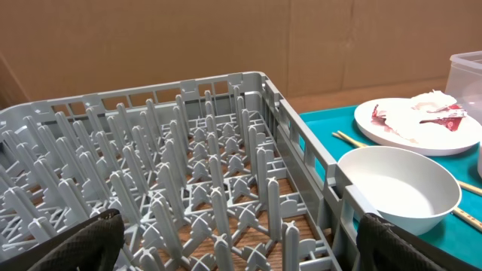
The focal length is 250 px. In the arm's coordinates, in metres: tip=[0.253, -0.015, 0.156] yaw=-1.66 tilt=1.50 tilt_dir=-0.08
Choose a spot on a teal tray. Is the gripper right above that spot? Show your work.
Teal tray: at (453, 236)
Where the gripper would land: below the picture
Error right in the picture: about 0.209 m
Error up in the picture: about 0.102 m
Picture right, in the arm's axes = (cos(yaw), sin(yaw)) = (cos(-1.66), sin(-1.66)) = (-0.089, -0.996)
Picture up, in the arm's axes = (-sin(yaw), cos(yaw)) = (0.996, -0.089)
Move = error right * picture right + error up * picture up = 0.209 * (-0.089, -0.996) + 0.102 * (0.996, -0.089) = (0.083, -0.217) m
New position = tip + move = (0.253, -0.015) + (0.083, -0.217) = (0.336, -0.232) m
Length of the move = sqrt(0.083^2 + (-0.217)^2) = 0.232 m
Lined up (within 0.02 m)? 0.232 >= 0.02, so no
